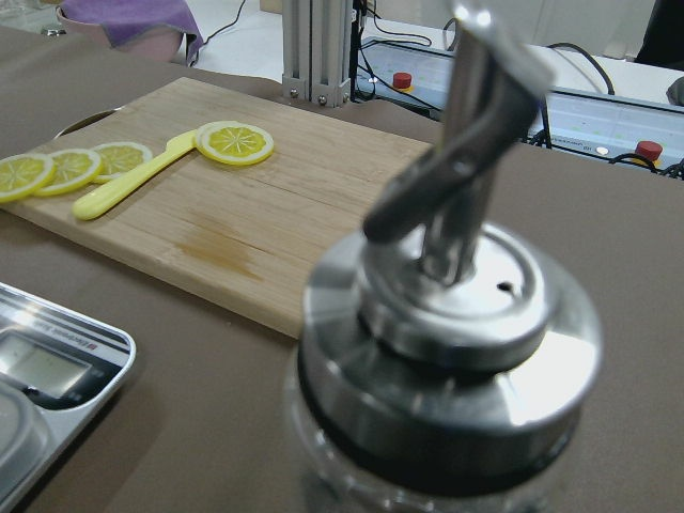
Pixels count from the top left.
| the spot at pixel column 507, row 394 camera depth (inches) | 3.0 |
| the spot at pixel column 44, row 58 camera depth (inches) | 22.9 |
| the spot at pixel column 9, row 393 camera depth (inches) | 8.2 |
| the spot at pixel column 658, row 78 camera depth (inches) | 36.8 |
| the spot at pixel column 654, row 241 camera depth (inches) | 14.7 |
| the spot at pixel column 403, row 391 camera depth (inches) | 3.0 |
